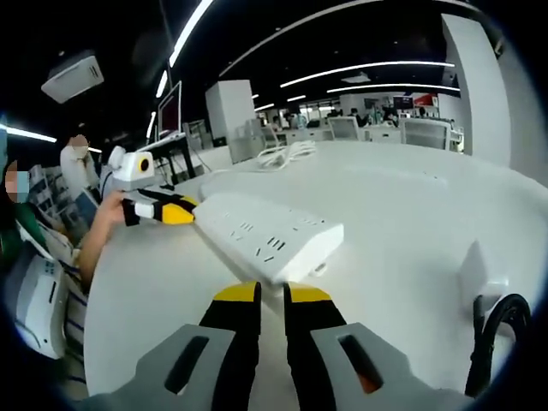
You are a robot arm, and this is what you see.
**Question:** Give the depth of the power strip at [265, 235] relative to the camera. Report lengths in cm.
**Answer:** 16.5

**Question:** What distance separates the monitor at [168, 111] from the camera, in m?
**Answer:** 0.686

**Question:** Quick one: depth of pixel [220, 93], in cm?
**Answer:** 395.1

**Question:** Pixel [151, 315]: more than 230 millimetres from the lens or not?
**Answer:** No.

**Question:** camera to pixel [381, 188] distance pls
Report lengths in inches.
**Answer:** 11.5

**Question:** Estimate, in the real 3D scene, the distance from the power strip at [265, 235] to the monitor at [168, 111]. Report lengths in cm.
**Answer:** 86.4

